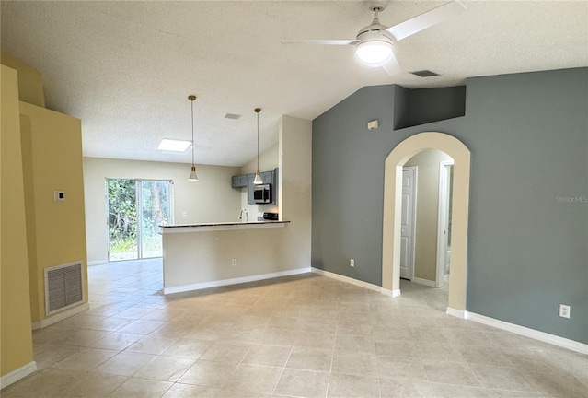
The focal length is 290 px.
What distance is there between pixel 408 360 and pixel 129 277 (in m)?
4.96

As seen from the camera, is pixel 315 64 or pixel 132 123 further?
pixel 132 123

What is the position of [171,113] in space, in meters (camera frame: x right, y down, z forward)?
(-2.01, -1.40, 4.73)

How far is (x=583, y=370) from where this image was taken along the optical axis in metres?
2.51

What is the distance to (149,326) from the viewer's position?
3.33 meters

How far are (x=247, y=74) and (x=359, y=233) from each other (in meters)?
3.04

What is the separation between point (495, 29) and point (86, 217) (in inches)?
293

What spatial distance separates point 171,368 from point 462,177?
3.79 m

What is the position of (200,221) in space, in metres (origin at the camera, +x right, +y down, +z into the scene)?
(-2.51, 0.60, 7.71)

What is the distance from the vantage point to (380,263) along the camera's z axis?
457cm

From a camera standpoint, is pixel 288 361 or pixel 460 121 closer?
pixel 288 361

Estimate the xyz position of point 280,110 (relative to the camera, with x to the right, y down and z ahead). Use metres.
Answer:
(-0.24, -1.57, 5.07)

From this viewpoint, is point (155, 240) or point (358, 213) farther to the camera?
point (155, 240)

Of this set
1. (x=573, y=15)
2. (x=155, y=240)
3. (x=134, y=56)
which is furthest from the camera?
(x=155, y=240)

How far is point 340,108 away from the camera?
5174 mm

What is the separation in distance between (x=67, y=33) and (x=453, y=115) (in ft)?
15.7

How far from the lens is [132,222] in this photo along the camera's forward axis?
22.3 feet

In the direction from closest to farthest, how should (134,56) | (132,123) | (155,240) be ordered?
(134,56) → (132,123) → (155,240)

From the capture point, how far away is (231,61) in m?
3.47

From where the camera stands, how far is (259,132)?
588 centimetres

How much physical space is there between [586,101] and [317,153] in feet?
12.1

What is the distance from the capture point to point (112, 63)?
3.33 metres

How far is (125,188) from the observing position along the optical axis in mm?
6758
